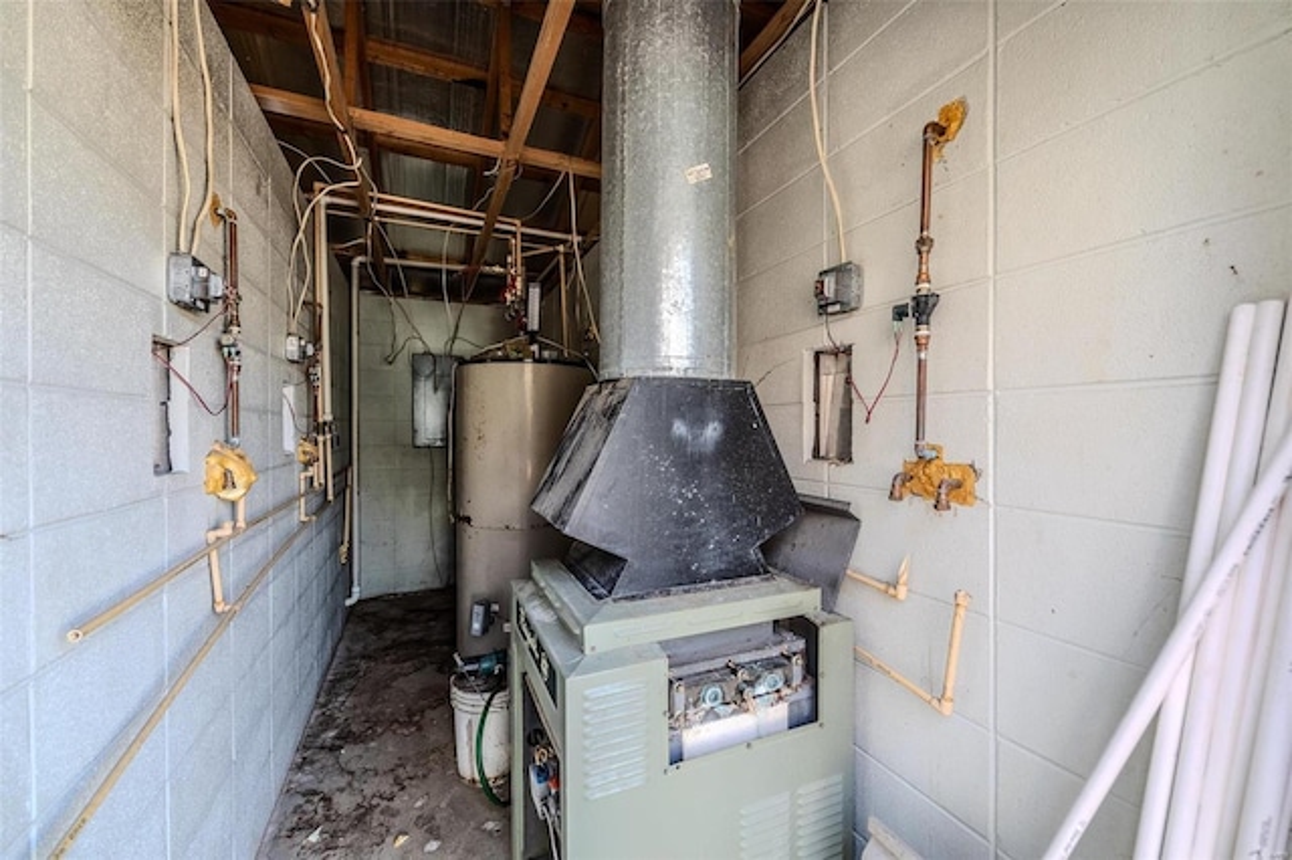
The distance of the copper pipe at 923,291 from the wooden rafter at 420,134 is about 1.76 metres.
A string stretched from the drain pipe at 354,431 to the water heater tank at 503,483 would measure 1.84 metres.
The direct distance between the surface at 1008,317 and the surface at 636,142 works out to 1.05 metres.
The Euclidean distance from the surface at 1095,1 to the surface at 1240,160 measures 0.46 metres.
